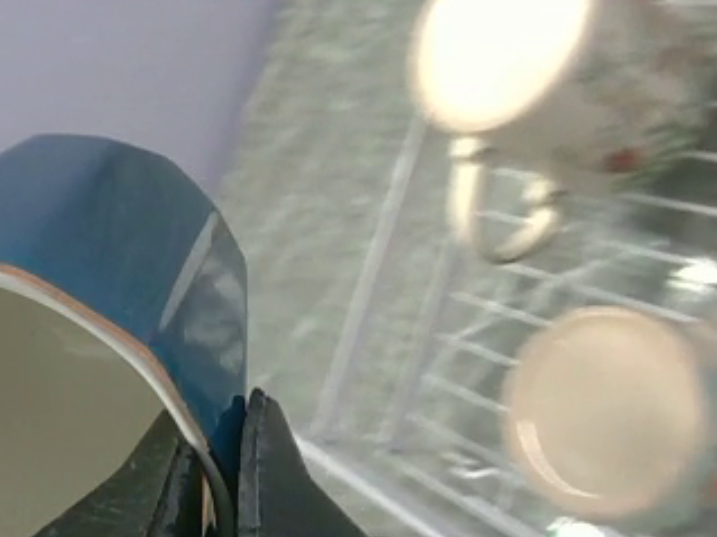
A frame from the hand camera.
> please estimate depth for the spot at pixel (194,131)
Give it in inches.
32.9 inches
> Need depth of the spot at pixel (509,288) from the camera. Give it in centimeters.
58.1 centimeters
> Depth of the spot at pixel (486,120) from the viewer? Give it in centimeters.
41.5 centimeters
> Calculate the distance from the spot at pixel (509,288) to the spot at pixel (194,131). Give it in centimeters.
38.5 centimeters
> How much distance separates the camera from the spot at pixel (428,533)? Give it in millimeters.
574 millimeters
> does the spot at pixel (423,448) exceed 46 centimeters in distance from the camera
yes
